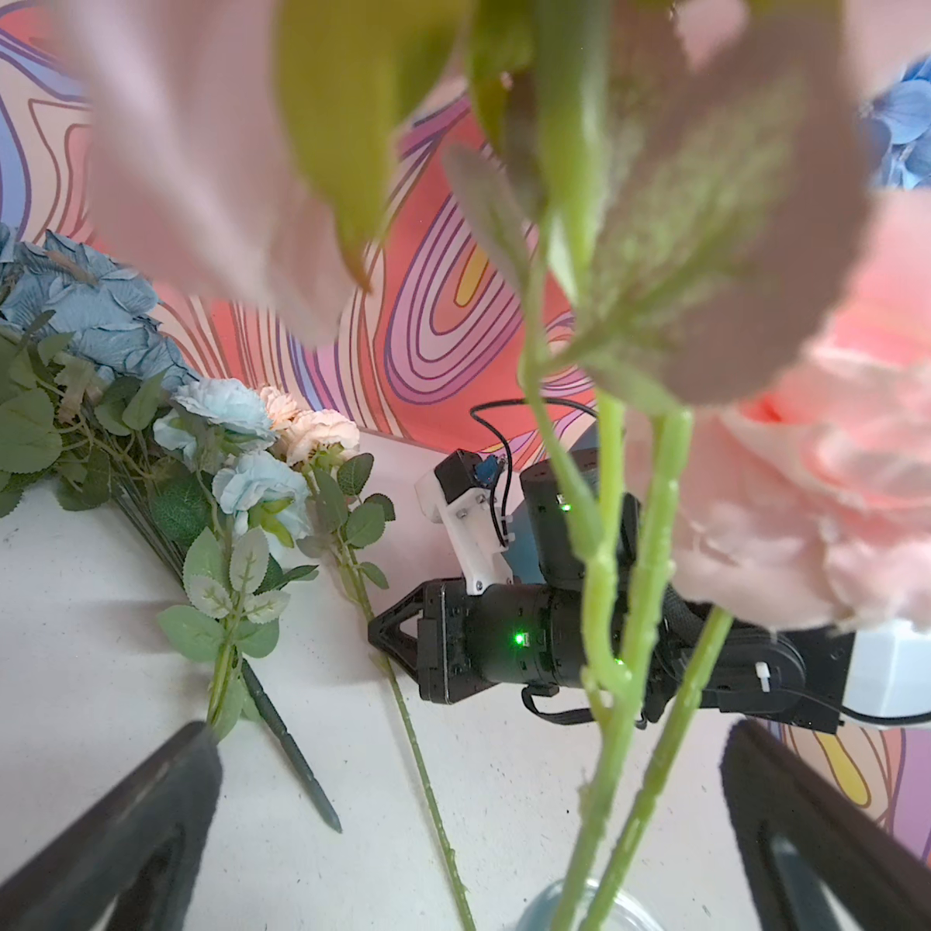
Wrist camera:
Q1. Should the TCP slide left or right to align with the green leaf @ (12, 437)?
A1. left

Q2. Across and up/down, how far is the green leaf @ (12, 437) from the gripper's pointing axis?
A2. left by 25.1 cm; down by 3.2 cm

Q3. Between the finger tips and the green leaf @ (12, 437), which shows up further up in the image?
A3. the green leaf @ (12, 437)

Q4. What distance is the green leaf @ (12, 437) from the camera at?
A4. 28.8 cm

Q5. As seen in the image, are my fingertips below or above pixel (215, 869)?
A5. above

